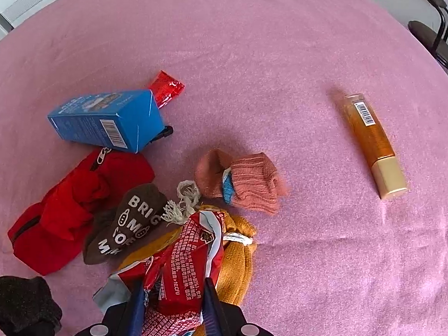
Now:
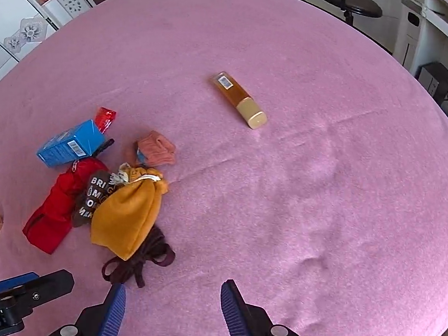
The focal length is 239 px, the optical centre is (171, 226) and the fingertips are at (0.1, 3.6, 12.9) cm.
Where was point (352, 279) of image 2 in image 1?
out of view
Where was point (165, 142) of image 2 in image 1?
[281, 186]
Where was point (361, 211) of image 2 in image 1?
out of view
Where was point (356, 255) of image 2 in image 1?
out of view
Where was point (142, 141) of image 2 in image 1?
[243, 169]
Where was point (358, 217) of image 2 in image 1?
out of view
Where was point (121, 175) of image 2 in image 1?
[184, 209]
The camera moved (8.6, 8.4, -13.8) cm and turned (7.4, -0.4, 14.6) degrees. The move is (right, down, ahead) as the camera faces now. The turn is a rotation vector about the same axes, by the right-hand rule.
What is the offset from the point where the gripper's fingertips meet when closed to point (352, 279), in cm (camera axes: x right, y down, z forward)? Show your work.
Same point in image 1: out of view, so can't triangulate
Estimated depth ~ 20.4 cm
Right of the camera ~ 20.2 cm
Down from the camera ~ 5.9 cm
From the fingertips = (right, down, depth) - fingertips = (20.2, 5.9, 20.4) - (0.1, 3.6, 12.9) = (20.1, 2.3, 7.5) cm
Would closing now pinch that exact spot? no
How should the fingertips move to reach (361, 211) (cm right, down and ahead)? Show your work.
Same point in image 1: out of view, so can't triangulate
Estimated depth ~ 21.9 cm
Right of the camera ~ 22.8 cm
Down from the camera ~ -1.9 cm
From the fingertips = (right, down, depth) - fingertips = (22.8, -1.9, 21.9) - (0.1, 3.6, 12.9) = (22.7, -5.5, 9.0) cm
Would closing now pinch that exact spot? no
